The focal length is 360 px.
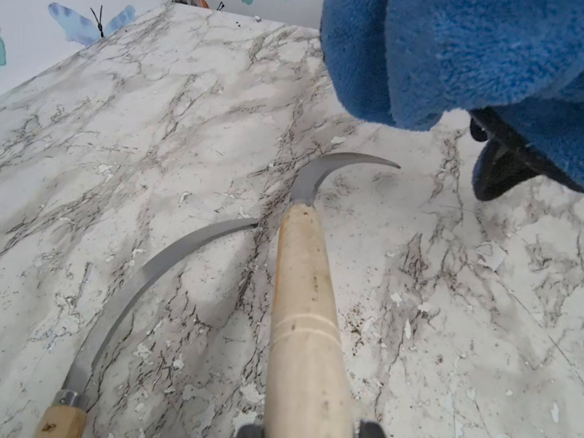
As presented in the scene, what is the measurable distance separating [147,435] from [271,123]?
28.0cm

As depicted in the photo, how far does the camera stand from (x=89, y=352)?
0.225m

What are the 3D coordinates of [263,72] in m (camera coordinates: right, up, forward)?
(-0.034, 0.165, 0.449)

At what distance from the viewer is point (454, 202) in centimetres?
29.8

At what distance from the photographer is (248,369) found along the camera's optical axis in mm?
216

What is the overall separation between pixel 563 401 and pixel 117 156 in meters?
0.386

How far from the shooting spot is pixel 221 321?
0.778ft

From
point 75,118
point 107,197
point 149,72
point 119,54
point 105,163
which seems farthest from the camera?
point 119,54

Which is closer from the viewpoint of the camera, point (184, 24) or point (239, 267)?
point (239, 267)

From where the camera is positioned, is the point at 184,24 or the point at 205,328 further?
the point at 184,24

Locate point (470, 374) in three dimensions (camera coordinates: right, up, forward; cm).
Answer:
(10.4, -8.6, 20.9)

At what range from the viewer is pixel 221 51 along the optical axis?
19.35 inches

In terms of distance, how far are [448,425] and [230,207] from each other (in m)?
0.209

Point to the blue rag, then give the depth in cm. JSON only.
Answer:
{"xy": [561, 45], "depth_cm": 11.1}

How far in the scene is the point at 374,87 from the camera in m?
0.158

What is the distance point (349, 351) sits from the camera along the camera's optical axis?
0.724ft

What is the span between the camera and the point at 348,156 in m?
0.339

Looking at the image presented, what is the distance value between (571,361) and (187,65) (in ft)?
1.550
